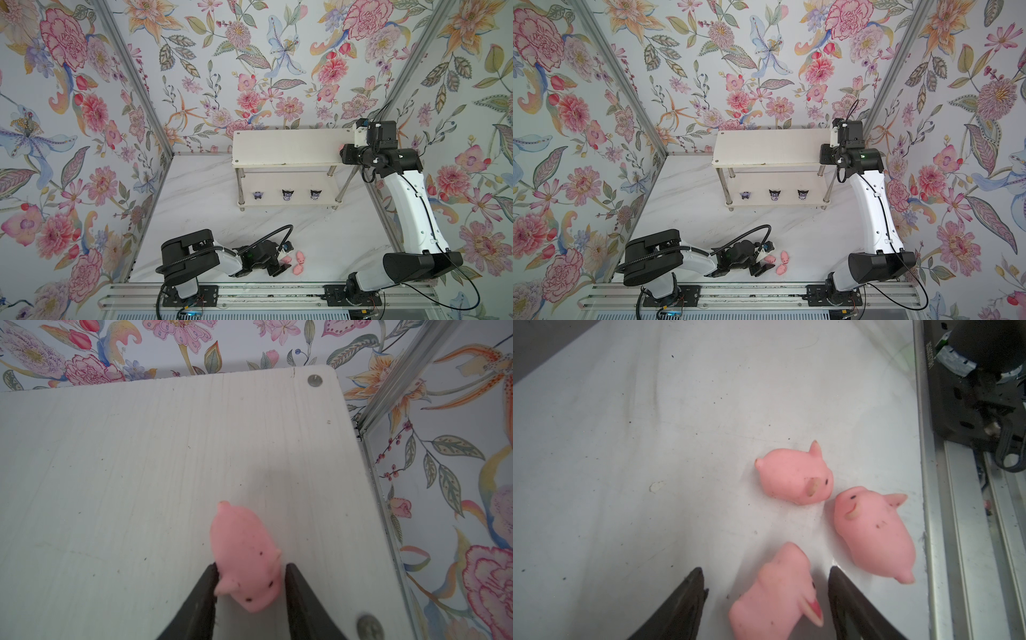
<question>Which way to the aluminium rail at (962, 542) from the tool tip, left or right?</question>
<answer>Right.</answer>
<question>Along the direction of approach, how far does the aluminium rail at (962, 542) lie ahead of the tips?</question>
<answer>2.1 centimeters.</answer>
